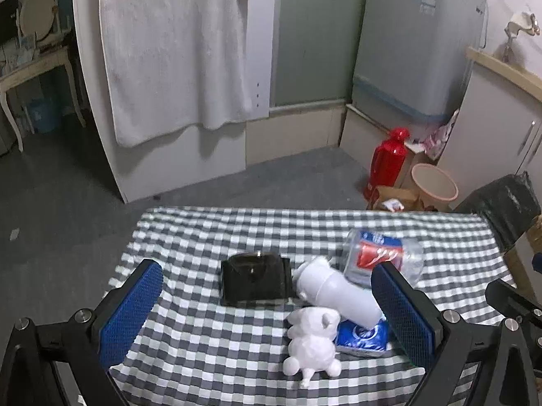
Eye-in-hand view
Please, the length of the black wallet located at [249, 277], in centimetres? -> My estimate is 7.2 centimetres.
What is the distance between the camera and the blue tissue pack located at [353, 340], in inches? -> Estimated at 8.0 inches.
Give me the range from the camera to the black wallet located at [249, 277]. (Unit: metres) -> The depth is 0.243 metres.
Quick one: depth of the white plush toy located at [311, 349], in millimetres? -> Estimated at 185 millimetres.
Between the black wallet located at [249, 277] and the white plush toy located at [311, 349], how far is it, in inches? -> Estimated: 3.7 inches.
